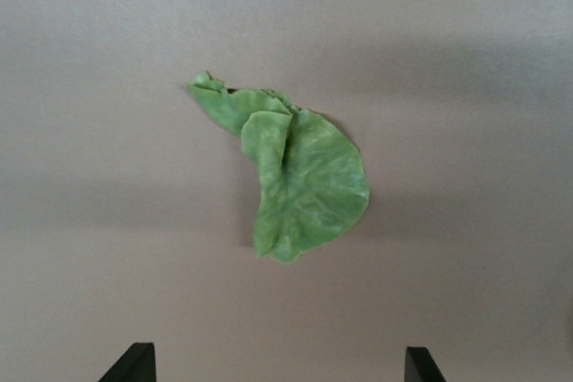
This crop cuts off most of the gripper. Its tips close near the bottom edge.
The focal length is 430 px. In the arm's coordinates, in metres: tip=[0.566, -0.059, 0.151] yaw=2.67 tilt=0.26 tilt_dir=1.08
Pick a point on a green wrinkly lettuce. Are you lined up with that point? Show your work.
Green wrinkly lettuce: pixel (315, 188)
Going straight down, the gripper lands at: (293, 223)
Gap right in the image ~ 0.015 m
Gap up in the image ~ 0.025 m
Image right, in the arm's axes = (cos(yaw), sin(yaw)) = (cos(2.67), sin(2.67)) = (-0.891, 0.454)
Image up, in the arm's axes = (-sin(yaw), cos(yaw)) = (-0.454, -0.891)
Move = gap right * image right + gap up * image up = 0.015 * (-0.891, 0.454) + 0.025 * (-0.454, -0.891) = (-0.025, -0.015) m
Target = tip + move = (0.566, -0.059) + (-0.025, -0.015) = (0.541, -0.074) m
Distance to move = sqrt((-0.025)**2 + (-0.015)**2) = 0.029 m
Lined up (within 0.02 m)? 0.029 >= 0.02, so no
